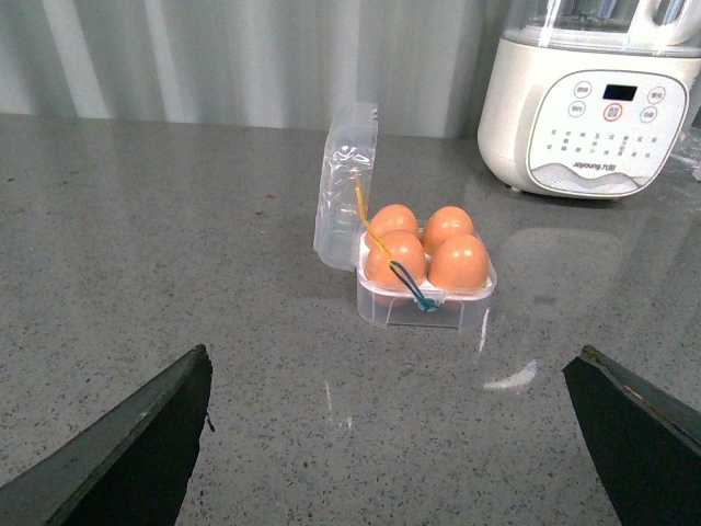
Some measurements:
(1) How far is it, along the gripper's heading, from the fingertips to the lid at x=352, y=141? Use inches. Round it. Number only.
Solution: 7
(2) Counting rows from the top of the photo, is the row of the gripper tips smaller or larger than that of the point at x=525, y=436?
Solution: smaller
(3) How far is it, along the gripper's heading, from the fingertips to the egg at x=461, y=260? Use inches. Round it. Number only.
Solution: 7
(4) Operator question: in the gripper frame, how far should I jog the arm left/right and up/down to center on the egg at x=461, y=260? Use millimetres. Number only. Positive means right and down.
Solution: (68, 75)
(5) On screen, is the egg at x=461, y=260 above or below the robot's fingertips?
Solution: above
